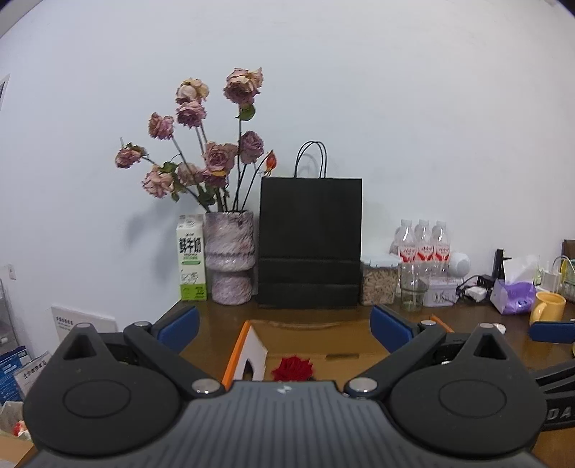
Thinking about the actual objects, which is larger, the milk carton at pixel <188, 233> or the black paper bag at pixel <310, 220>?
the black paper bag
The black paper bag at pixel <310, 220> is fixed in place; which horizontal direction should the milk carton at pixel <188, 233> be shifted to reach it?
right
